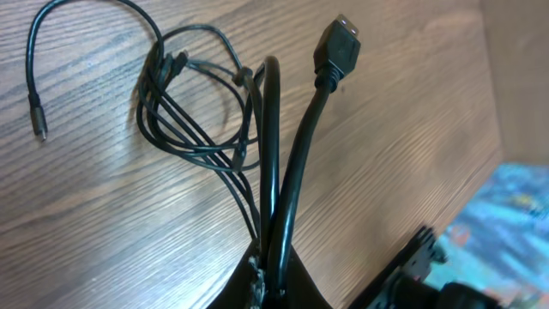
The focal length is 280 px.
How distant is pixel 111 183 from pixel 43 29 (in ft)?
0.487

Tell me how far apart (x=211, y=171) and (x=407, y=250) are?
0.425 m

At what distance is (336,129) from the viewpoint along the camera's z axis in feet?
1.418

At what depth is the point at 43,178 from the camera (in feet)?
0.811

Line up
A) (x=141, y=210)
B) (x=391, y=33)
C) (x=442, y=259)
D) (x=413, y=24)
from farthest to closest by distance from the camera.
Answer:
1. (x=442, y=259)
2. (x=413, y=24)
3. (x=391, y=33)
4. (x=141, y=210)

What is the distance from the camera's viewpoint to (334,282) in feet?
1.470

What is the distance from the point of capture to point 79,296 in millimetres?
266

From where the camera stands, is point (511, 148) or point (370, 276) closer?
point (370, 276)

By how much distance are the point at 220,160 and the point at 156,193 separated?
7.9 centimetres

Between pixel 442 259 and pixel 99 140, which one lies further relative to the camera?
pixel 442 259

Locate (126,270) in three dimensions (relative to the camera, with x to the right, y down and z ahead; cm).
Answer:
(-15.5, 12.0, 28.7)

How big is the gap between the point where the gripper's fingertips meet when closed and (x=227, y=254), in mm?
273

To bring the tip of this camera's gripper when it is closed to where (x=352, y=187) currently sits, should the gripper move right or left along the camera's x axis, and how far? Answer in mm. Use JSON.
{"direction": "right", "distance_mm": 128}

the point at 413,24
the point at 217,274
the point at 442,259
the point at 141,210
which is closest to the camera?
the point at 141,210

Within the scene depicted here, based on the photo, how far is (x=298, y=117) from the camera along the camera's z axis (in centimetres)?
39.2

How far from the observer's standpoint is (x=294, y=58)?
0.385m

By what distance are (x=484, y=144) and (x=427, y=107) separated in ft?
0.906

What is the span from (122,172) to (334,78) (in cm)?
24.8

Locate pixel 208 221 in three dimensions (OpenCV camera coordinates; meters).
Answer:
(-0.080, 0.079, 0.331)

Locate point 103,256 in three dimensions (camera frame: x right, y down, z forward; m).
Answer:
(-0.172, 0.100, 0.275)

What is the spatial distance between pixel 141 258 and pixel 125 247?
21 millimetres

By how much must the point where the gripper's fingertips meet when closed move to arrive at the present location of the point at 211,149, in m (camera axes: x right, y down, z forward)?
(-0.071, -0.040, 0.218)

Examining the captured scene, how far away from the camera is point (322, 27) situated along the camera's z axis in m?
0.408

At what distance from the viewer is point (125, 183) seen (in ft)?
0.927

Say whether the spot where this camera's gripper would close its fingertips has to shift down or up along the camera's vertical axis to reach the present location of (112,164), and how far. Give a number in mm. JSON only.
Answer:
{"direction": "up", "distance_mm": 25}

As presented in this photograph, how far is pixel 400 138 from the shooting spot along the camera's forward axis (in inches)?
20.40
